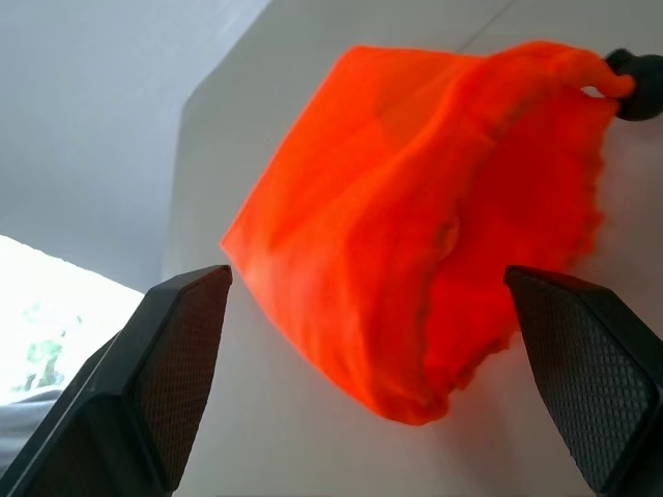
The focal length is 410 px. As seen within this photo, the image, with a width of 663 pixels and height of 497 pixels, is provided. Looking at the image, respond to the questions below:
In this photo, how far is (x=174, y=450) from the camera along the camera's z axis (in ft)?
0.223

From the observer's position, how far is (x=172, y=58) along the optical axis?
0.799 metres

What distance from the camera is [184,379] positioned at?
7.2 centimetres

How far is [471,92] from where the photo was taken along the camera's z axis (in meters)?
0.101

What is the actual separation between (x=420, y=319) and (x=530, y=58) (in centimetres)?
7.2

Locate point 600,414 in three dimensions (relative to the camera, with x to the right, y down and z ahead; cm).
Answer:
(4.5, 2.7, 6.7)

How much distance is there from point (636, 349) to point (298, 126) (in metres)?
0.223

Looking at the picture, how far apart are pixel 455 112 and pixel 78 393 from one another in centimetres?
9.6

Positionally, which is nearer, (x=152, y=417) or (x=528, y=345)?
(x=152, y=417)

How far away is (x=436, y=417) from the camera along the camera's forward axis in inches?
3.88

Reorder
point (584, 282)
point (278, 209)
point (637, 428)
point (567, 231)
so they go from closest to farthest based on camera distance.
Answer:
point (637, 428), point (584, 282), point (567, 231), point (278, 209)

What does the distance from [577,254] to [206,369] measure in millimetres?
106

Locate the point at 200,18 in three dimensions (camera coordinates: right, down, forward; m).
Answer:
(-0.248, -0.443, 0.767)

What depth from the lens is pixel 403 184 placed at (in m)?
0.100

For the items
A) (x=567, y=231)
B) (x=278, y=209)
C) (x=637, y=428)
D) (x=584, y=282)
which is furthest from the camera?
(x=278, y=209)

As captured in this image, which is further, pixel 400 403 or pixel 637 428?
pixel 400 403

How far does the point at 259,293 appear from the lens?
196mm

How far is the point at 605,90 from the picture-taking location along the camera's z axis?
0.364ft

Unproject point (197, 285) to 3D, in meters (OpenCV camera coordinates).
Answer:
(-0.026, 0.007, 0.081)

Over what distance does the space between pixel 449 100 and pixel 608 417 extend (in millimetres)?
76

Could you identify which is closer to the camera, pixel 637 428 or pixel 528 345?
pixel 637 428

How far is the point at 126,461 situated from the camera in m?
0.059
